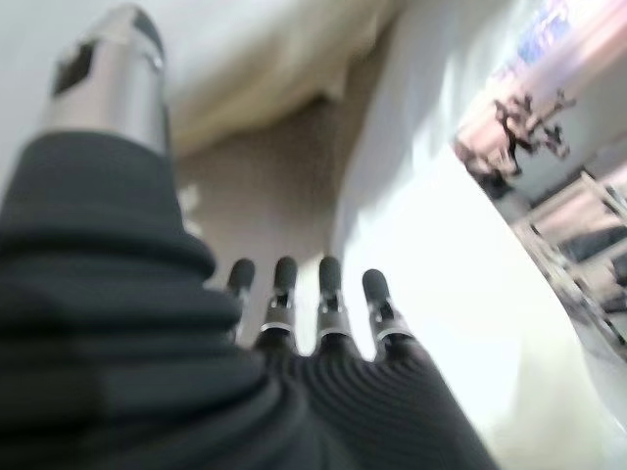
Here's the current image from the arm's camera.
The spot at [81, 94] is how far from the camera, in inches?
~3 in
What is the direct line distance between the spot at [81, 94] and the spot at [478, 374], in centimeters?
~62 cm
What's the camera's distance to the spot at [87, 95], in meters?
~0.07 m
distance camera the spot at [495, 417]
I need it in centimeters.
~53 cm
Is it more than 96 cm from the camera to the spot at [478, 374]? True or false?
False
